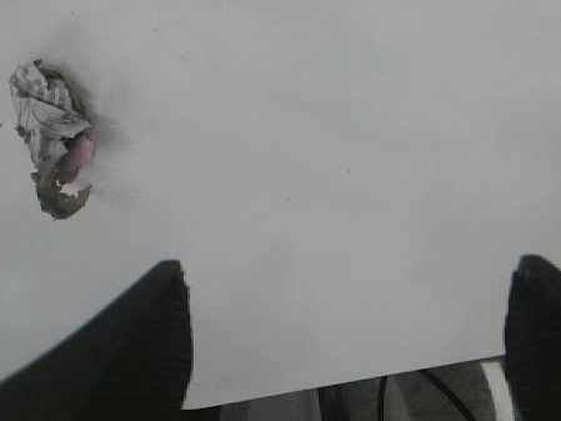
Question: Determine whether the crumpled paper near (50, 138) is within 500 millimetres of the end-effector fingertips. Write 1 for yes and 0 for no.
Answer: 1

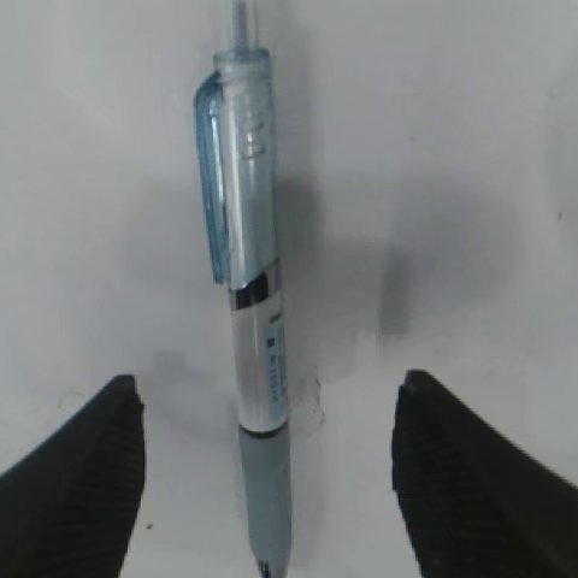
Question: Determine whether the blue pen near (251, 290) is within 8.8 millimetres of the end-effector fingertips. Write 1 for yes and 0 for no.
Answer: 0

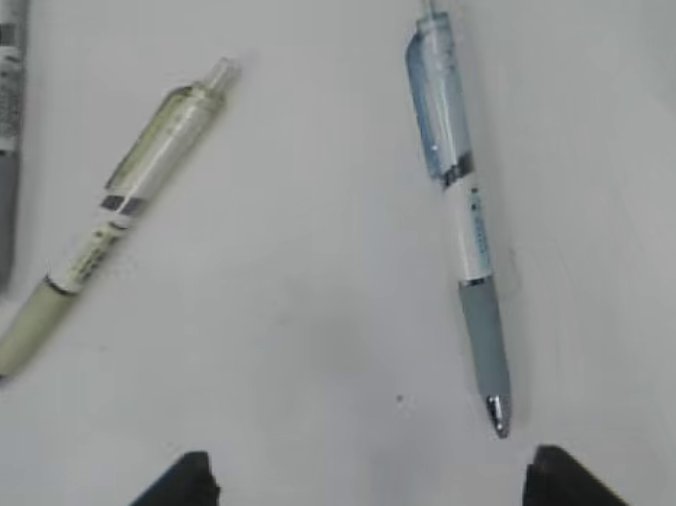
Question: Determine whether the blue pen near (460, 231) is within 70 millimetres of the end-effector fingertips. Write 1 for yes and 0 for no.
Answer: 0

